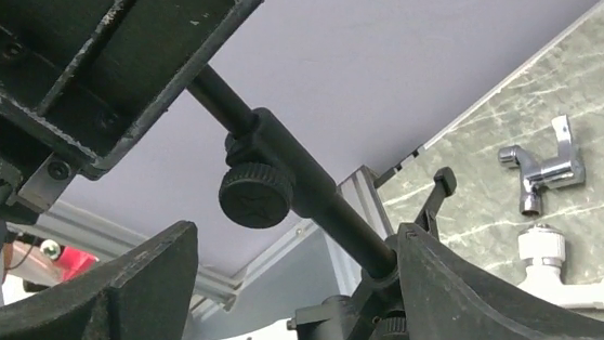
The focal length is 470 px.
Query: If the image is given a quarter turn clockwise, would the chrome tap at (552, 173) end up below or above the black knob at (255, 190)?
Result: Below
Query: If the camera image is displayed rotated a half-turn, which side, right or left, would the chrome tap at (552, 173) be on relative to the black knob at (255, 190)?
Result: Left
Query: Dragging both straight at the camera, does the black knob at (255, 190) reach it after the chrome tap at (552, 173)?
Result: No
